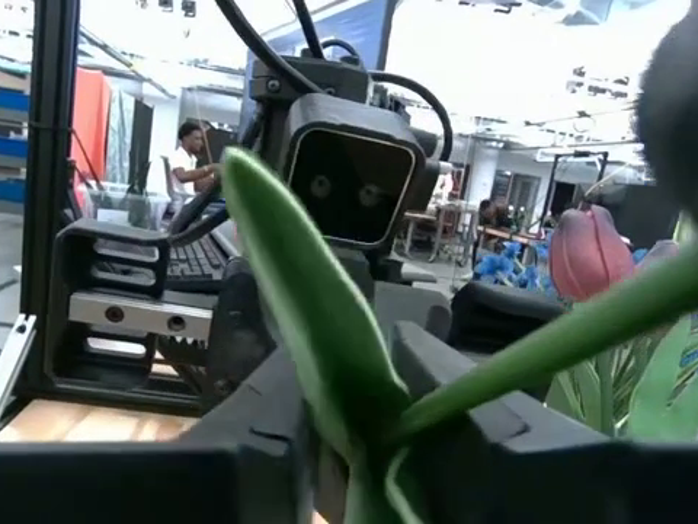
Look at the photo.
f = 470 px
Question: What's the camera depth reading for the surface at (288, 297) (centimetres)? Reply in plain English.
Answer: 7.2cm.

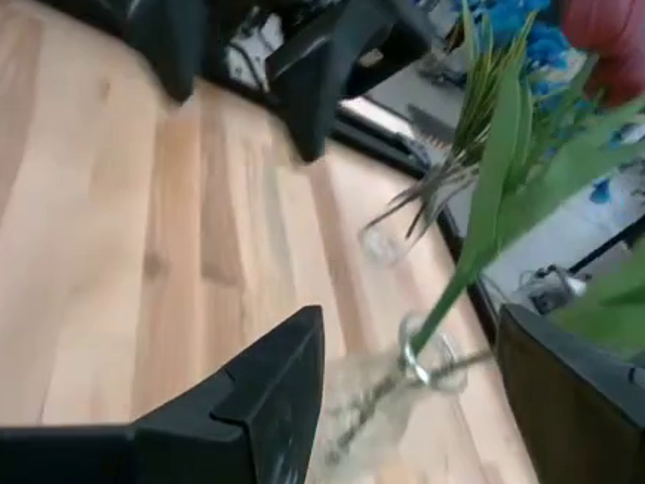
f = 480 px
Question: What's the camera depth reading for the surface at (141, 73) (centimetres)? Reply in plain English.
Answer: 52.4cm.

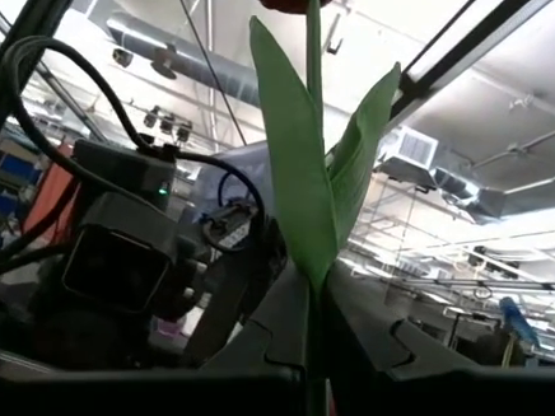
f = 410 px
Question: What's the camera depth reading for the surface at (460, 299) (centimetres)? Reply in plain English.
Answer: 463.7cm.

